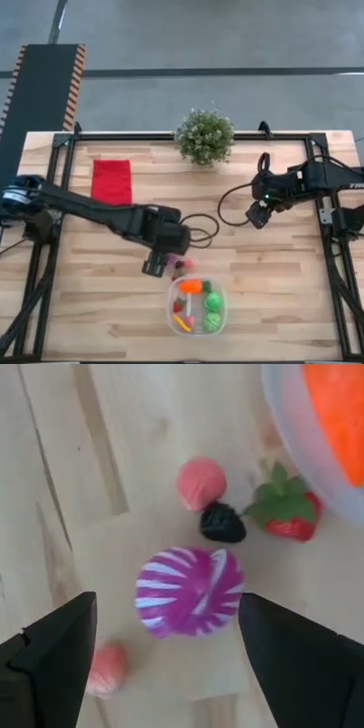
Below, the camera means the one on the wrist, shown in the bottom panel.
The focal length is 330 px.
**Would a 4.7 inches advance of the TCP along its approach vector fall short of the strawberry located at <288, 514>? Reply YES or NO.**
NO.

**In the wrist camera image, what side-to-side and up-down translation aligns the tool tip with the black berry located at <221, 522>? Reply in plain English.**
Correction is 1.4 inches to the right and 0.3 inches up.

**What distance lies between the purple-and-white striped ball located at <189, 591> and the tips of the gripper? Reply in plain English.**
Around 2.1 inches, I'd say.

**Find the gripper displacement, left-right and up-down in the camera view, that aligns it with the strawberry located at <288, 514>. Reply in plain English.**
Shift 2.6 inches to the right and 0.6 inches up.

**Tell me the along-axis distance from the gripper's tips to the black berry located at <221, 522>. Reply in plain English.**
Around 3.1 inches forward.

